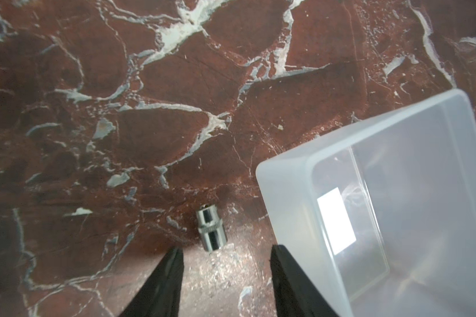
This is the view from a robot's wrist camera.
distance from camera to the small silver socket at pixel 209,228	5 inches
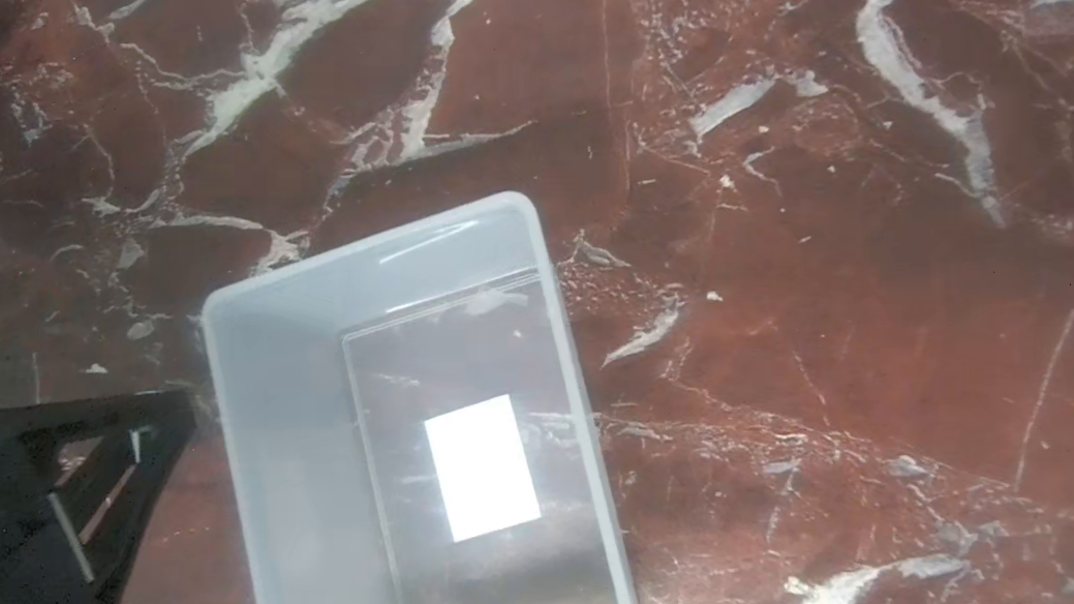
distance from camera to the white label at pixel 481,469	11 inches
